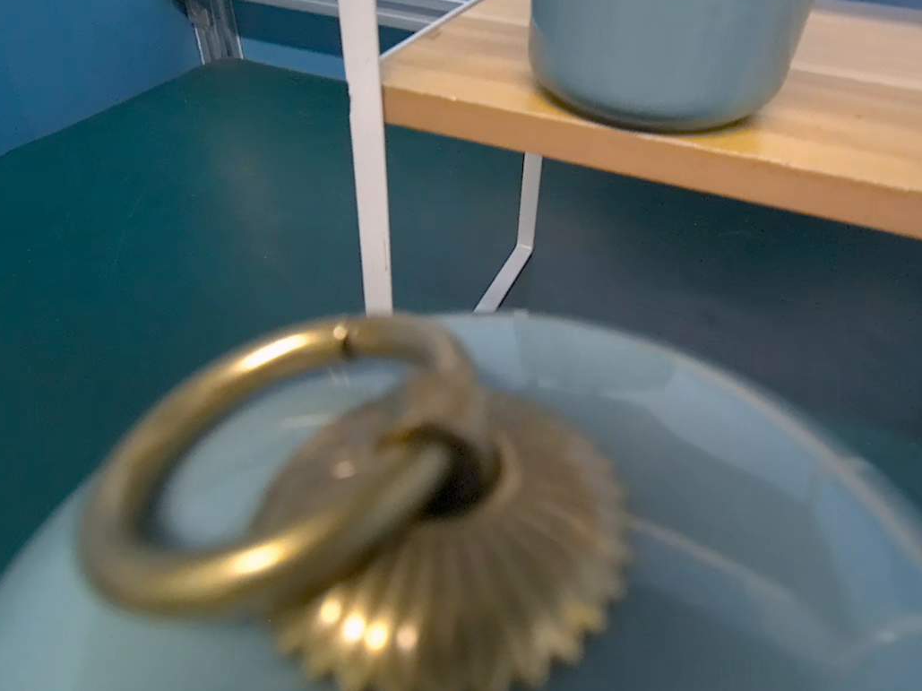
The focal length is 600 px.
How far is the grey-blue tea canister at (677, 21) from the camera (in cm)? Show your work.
Physical size ≈ 7.6 cm
Edges: (531, 21), (805, 21)
Size in pixels = 805 − 531 = 274 px
Depth = focal length × physical size / size in pixels = 600 × 7.6 / 274 = 16.6 cm
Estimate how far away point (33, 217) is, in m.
0.47
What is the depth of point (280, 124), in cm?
62.3
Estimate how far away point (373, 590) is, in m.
0.06
